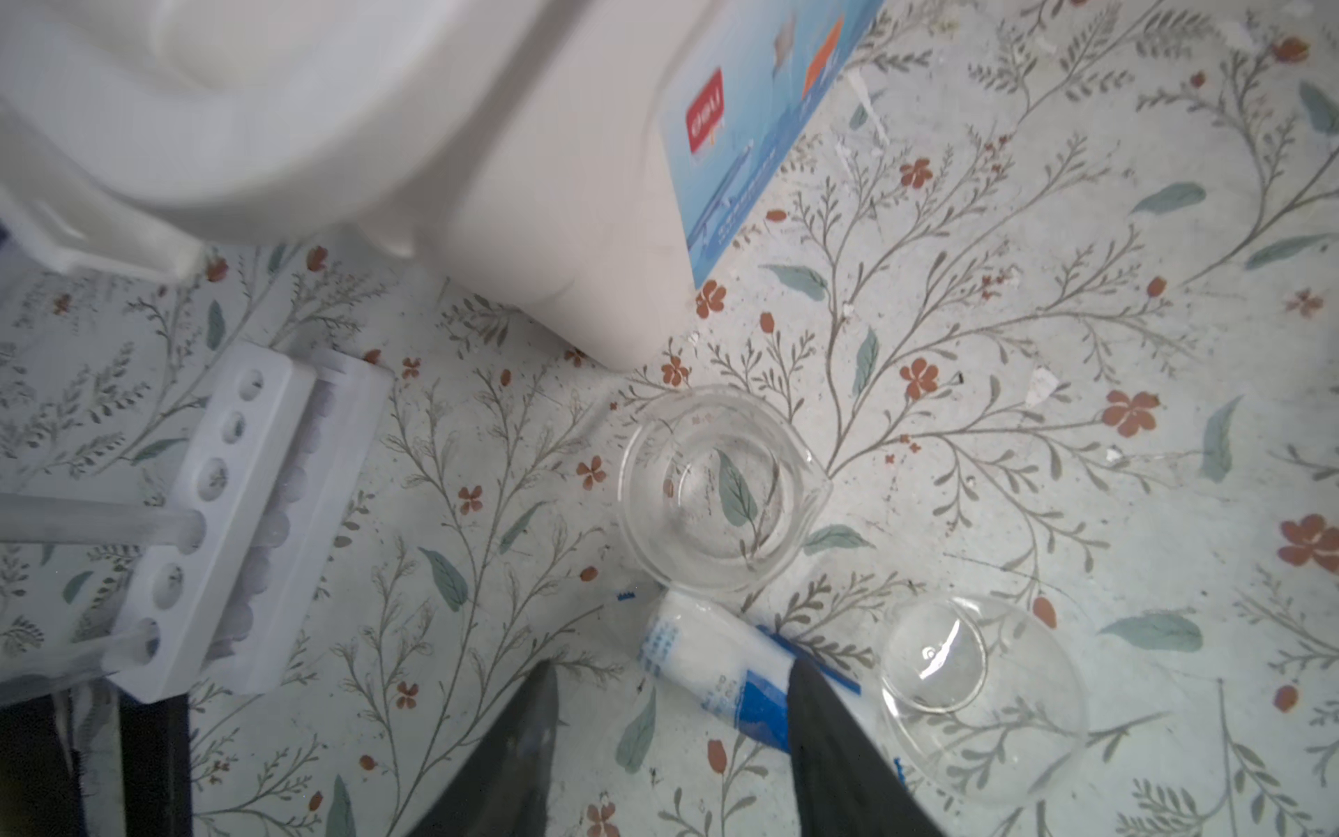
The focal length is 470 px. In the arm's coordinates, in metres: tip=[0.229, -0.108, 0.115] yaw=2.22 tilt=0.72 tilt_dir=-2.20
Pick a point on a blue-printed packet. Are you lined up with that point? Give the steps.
Blue-printed packet: pixel (681, 645)
Spot straight below the gripper: (720, 615)
Error right in the image ≈ -0.012 m
Error up in the image ≈ -0.008 m
Image right, in the arm's axes = (cos(yaw), sin(yaw)) = (cos(2.22), sin(2.22)) = (-0.605, 0.797)
Image up, in the arm's axes = (-sin(yaw), cos(yaw)) = (-0.797, -0.605)
Move = error right × image right + error up × image up = -0.012 × (-0.605, 0.797) + (-0.008) × (-0.797, -0.605) = (0.014, -0.005) m
Target = tip + move = (0.229, -0.108) + (0.014, -0.005) = (0.243, -0.113) m
Distance to move = √(0.014² + (-0.005)²) = 0.015 m
Lined up (within 0.02 m)? 0.015 < 0.02, so yes
